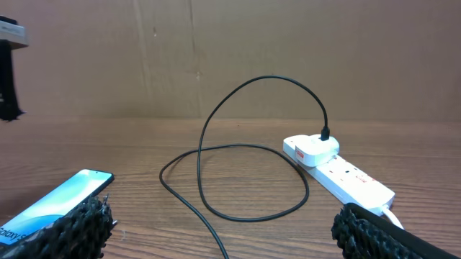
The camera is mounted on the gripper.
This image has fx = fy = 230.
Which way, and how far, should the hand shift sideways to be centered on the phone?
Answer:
9.7 inches left.
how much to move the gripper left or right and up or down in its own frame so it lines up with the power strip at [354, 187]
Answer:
7.1 inches right, 5.6 inches down.
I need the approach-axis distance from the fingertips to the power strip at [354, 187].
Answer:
7.7 inches.
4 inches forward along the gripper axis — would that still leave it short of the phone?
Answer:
Yes.
